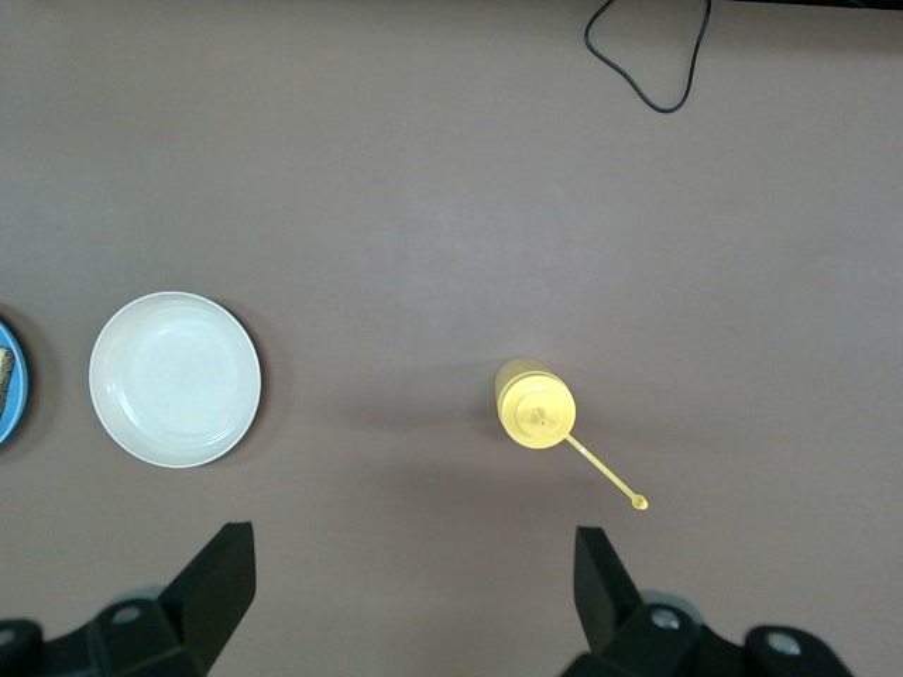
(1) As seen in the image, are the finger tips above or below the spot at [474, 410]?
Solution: Below
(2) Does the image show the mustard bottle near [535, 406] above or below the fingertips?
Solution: Above
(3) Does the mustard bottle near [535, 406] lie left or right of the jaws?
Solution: Right
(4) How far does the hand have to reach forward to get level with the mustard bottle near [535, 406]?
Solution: 0.273m
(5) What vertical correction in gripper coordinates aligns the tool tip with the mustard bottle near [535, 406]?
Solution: 0.025m down
